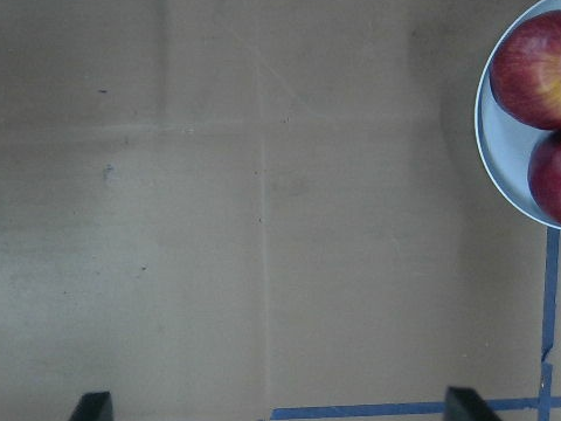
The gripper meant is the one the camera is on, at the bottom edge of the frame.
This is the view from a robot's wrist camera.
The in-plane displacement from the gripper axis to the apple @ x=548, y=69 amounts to 19 centimeters right and 13 centimeters up.
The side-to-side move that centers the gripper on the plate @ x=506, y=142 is 19 centimeters right.
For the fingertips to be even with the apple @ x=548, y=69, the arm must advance 20 centimeters.
